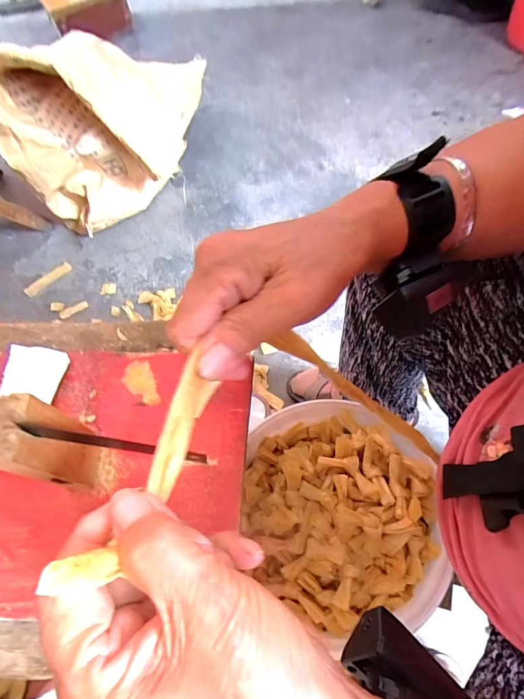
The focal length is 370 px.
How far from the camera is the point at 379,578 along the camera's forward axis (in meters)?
0.371

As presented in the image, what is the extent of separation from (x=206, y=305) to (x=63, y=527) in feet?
0.535

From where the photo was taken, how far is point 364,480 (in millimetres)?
399

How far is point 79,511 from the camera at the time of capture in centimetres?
21.9

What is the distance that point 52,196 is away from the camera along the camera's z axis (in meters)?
0.964

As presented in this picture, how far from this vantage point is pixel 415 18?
5.198 feet

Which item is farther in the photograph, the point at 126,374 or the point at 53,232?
the point at 53,232

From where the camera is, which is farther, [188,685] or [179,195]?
[179,195]

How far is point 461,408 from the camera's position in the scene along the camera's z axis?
332 millimetres

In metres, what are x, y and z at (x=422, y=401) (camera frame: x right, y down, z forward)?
(0.316, 0.109, 0.707)

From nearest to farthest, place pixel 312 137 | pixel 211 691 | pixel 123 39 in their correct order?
pixel 211 691, pixel 312 137, pixel 123 39

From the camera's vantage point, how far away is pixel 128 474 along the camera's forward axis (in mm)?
228

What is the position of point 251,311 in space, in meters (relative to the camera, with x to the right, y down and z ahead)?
(-0.005, -0.016, 0.178)

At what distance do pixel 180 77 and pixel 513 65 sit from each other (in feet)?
3.846

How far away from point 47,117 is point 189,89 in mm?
391

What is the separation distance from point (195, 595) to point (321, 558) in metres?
0.312

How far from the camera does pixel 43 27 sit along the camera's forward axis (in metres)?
1.847

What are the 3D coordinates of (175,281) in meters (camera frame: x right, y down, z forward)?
(-0.204, -0.151, 0.922)

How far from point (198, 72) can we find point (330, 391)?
3.298 ft

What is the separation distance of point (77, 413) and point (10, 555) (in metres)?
0.091

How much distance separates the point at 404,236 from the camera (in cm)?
22.0

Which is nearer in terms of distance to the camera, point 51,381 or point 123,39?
point 51,381

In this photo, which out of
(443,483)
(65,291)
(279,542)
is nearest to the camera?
(443,483)
